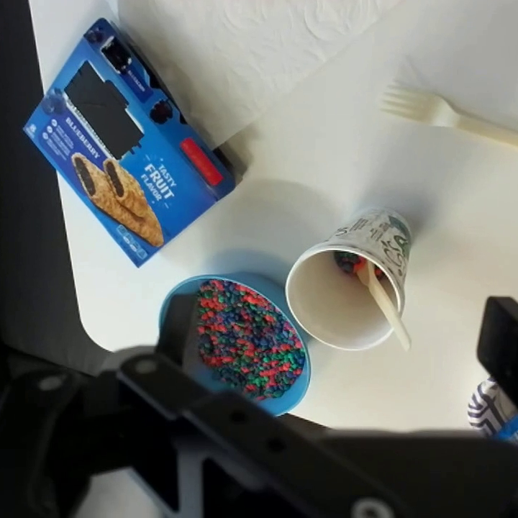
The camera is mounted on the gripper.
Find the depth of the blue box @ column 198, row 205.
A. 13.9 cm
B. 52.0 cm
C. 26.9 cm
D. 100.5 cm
B
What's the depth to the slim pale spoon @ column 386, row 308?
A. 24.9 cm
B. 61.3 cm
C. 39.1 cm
C
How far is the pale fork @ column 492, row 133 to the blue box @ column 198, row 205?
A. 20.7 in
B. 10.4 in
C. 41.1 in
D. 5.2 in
B
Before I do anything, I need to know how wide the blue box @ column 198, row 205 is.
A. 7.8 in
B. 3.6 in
A
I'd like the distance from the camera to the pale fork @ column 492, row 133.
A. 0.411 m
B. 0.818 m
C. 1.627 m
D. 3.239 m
A
